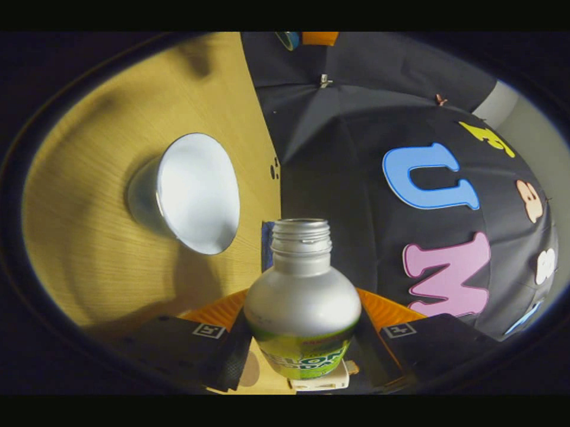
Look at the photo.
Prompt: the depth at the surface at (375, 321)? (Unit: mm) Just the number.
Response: 73

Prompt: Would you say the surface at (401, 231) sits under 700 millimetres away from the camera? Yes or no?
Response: yes

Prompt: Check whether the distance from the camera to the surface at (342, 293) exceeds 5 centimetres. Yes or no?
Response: yes

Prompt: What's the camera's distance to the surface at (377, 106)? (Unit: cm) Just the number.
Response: 49.8

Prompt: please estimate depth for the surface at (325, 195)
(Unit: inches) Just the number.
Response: 22.1

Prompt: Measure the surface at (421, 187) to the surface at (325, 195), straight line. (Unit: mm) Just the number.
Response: 306

